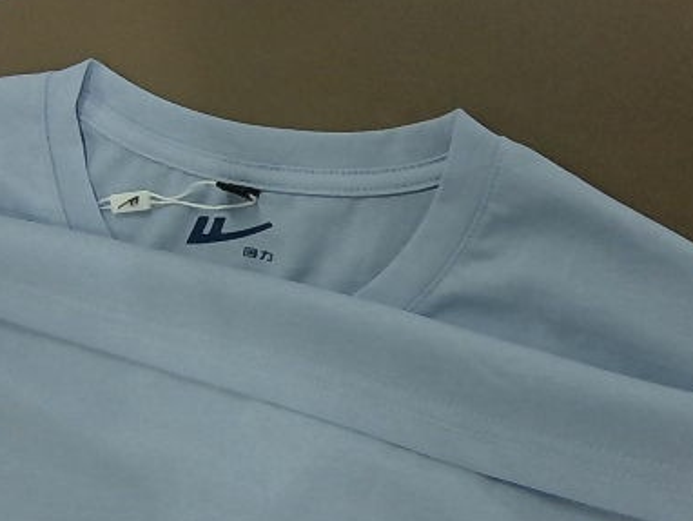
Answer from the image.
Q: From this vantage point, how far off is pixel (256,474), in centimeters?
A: 33.1
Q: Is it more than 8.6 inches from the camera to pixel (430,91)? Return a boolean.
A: True
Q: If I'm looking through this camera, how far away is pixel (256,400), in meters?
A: 0.330
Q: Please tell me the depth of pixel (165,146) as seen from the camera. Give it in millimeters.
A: 341
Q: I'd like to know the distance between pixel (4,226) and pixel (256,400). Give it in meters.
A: 0.134
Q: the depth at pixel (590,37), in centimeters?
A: 29.2
